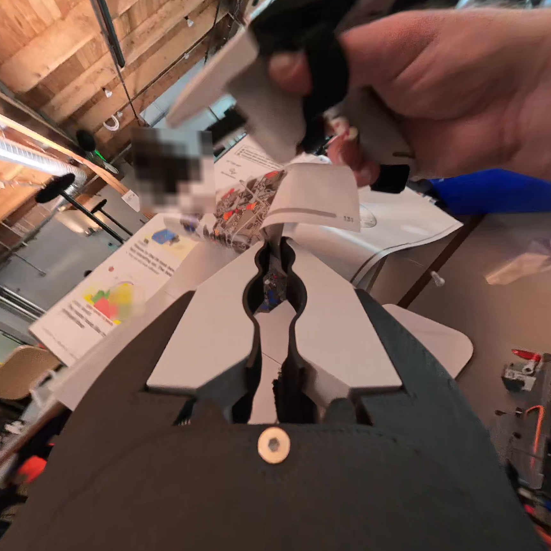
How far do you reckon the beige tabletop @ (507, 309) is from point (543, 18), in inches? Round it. 13 in or so.
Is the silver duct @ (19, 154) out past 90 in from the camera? Yes.
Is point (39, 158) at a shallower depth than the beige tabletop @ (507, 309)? No.
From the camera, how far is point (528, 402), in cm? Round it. 23 cm.
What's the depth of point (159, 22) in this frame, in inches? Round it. Somewhere near 167 in.
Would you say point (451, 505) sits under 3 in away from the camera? Yes.
